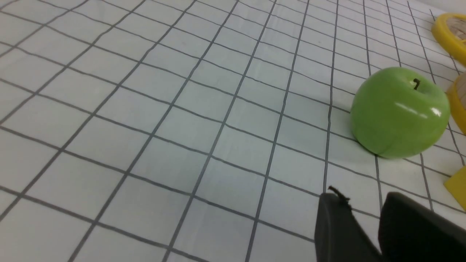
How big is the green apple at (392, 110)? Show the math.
Real size ≈ 7.7 cm
Endpoints: (359, 89), (436, 140)
Size in pixels = √((436 − 359)² + (140 − 89)²) = 92 px
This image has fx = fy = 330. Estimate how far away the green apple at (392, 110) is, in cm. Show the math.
Distance = focal length × real size / size in pixels = 330 × 7.7 / 92 = 27.6 cm
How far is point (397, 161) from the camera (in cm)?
31.4
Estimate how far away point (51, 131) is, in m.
0.240
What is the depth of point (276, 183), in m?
0.260
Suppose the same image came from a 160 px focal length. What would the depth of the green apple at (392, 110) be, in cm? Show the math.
Distance = focal length × real size / size in pixels = 160 × 7.7 / 92 = 13.4 cm
